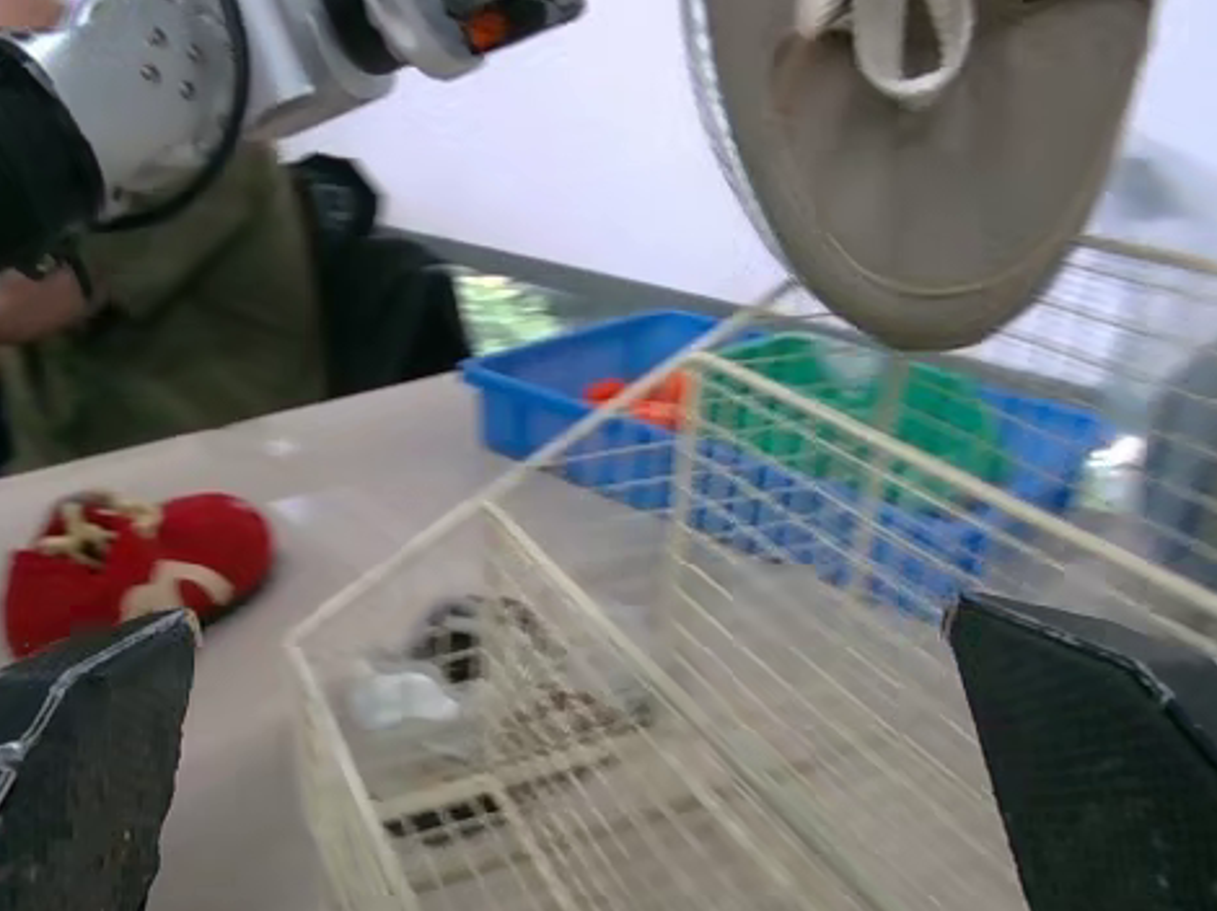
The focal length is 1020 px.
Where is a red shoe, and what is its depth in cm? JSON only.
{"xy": [107, 562], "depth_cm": 46.6}
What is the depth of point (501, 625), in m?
0.37
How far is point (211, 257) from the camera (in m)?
0.88
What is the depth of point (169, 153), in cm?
31.4
